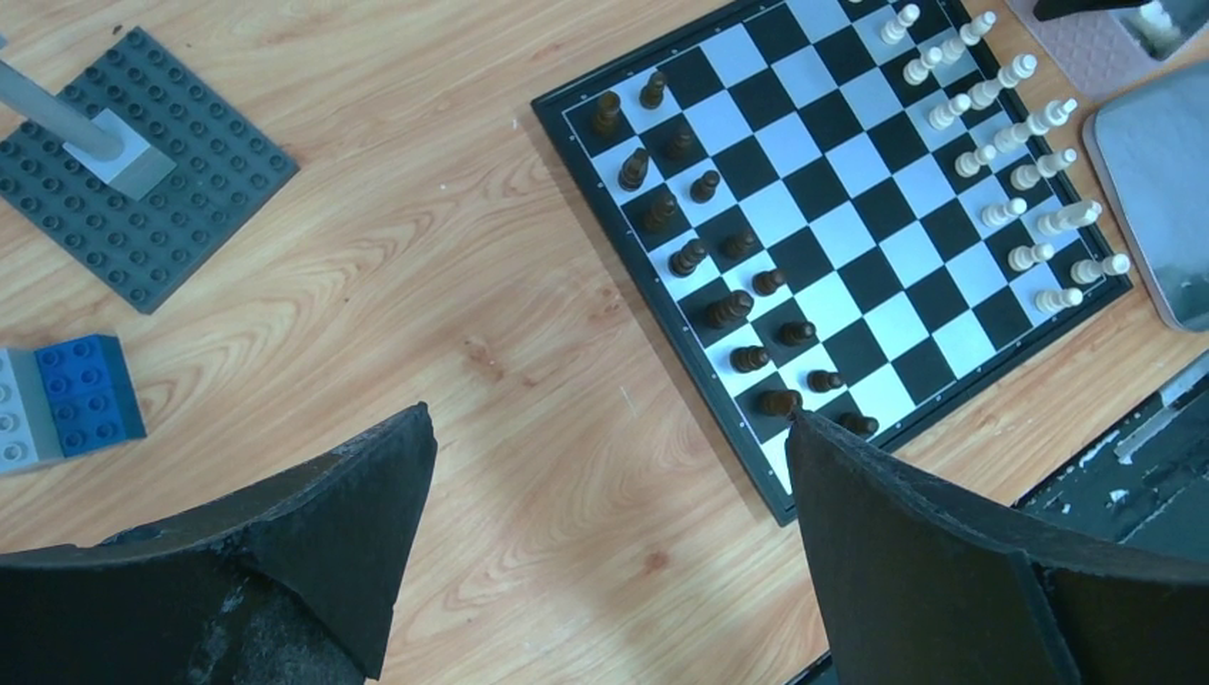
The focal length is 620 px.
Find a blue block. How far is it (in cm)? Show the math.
Location: (99, 421)
Opposite edges: (90, 393), (105, 446)
Apparent size = √((105 - 90)² + (446 - 393)²) = 55 px
Real size ≈ 3.2 cm
Distance = focal length × real size / apparent size = 620 × 3.2 / 55 = 36.1 cm
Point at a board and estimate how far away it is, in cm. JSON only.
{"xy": [794, 100], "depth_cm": 41.9}
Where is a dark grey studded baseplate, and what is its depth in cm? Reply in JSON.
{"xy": [144, 241], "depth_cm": 36.7}
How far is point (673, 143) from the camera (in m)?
0.39
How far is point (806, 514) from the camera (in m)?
0.14
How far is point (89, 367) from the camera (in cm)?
34.5
